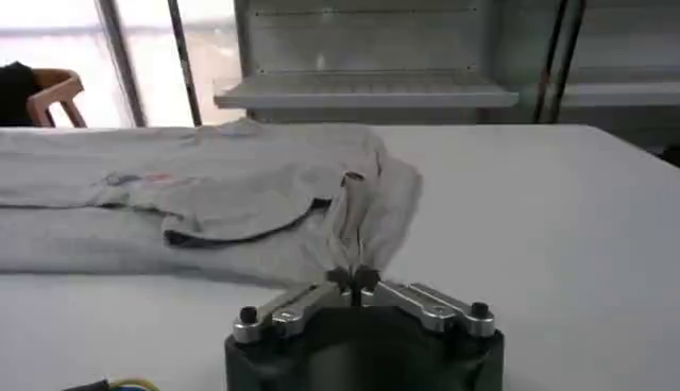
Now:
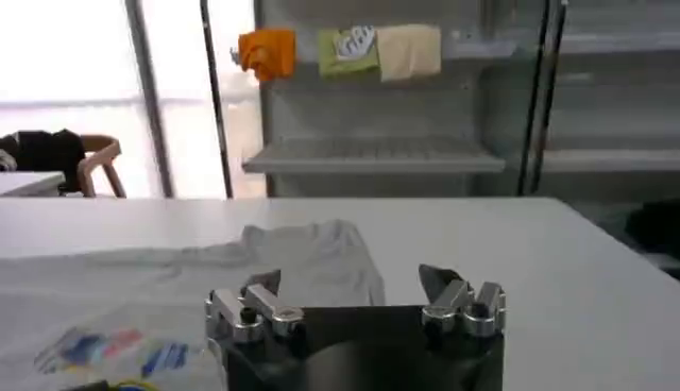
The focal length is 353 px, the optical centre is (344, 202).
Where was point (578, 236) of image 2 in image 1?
[632, 169]
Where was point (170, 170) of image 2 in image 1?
[144, 110]
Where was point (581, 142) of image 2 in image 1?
[604, 77]
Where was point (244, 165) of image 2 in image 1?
[218, 99]
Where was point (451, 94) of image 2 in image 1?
[458, 18]
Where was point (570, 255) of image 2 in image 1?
[626, 192]
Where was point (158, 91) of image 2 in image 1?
[122, 19]
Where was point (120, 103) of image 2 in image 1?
[80, 32]
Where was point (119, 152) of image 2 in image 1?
[80, 88]
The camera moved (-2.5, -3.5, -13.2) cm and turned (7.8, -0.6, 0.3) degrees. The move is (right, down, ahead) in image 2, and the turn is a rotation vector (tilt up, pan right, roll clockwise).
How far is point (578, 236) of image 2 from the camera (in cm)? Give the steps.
Match in image 1: (632, 169)
Lens distortion: small
Corrected for the turn = (632, 169) rotated by (-7.8, 0.6, -0.3) degrees = (637, 216)
Shift in x = 637 − 578 = 59 px
Pixels from centre = 637 − 344 = 293 px
Depth = (focal length × move right − pixels from centre × move ahead) ÷ shift = (353 × (-2.5) − 293 × (-13.2)) ÷ 59 = (-882.5 − (-3867.6)) ÷ 59 = 2985.1 ÷ 59 = 50.6 cm
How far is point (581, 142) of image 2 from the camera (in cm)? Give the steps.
Match in image 1: (604, 77)
Lens distortion: small
Corrected for the turn = (604, 77) rotated by (-7.8, 0.6, -0.3) degrees = (599, 127)
Shift in x = 599 − 581 = 18 px
Pixels from centre = 599 − 344 = 255 px
Depth = (focal length × move right − pixels from centre × move ahead) ÷ shift = (353 × (-2.5) − 255 × (-13.2)) ÷ 18 = (-882.5 − (-3366)) ÷ 18 = 2483.5 ÷ 18 = 138.0 cm
